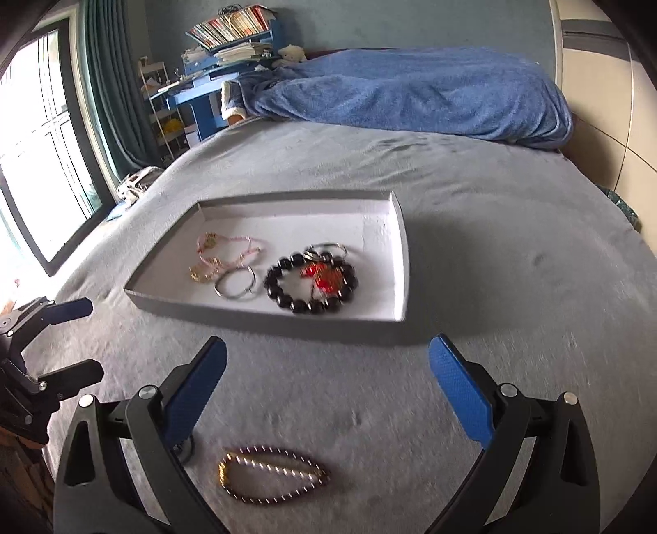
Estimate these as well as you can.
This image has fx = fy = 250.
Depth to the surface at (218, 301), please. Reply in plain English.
From the viewpoint of this photo, the surface at (218, 301) is 0.241 m away.
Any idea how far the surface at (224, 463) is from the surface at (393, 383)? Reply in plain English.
The Euclidean distance from the surface at (224, 463) to the surface at (393, 383) measures 0.137 m.
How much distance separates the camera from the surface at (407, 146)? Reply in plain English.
The range from the camera to the surface at (407, 146) is 0.532 m.
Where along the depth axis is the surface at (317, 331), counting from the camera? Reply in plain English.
The surface at (317, 331) appears at a camera distance of 0.186 m.
